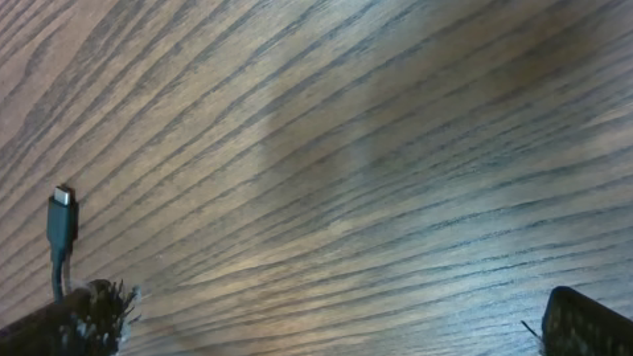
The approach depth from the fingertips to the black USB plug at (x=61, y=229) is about 0.100 m.
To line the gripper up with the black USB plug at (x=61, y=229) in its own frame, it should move 0.136 m to the left and 0.051 m down.
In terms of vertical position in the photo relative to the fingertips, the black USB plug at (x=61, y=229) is further up.
